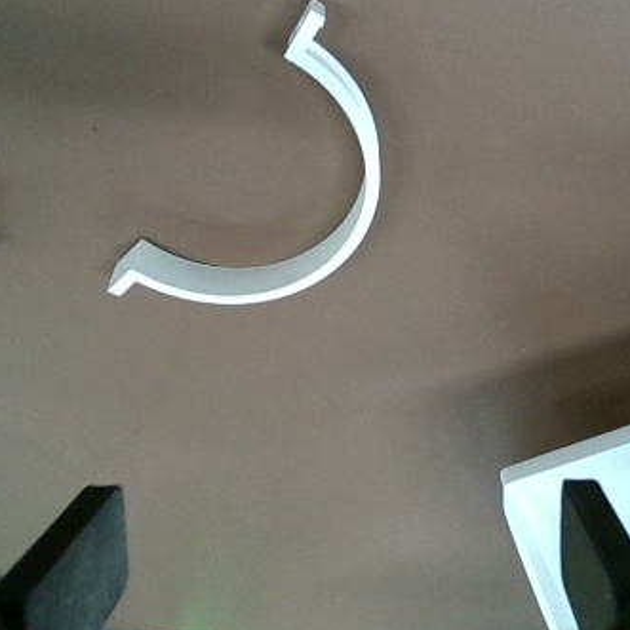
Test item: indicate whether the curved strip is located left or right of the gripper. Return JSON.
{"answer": "left"}
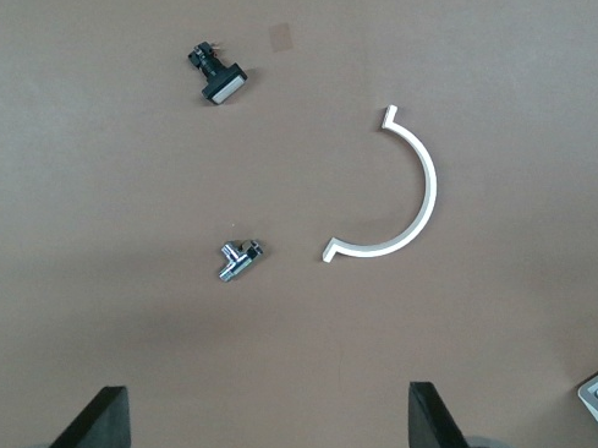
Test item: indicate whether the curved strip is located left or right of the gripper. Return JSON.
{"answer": "right"}
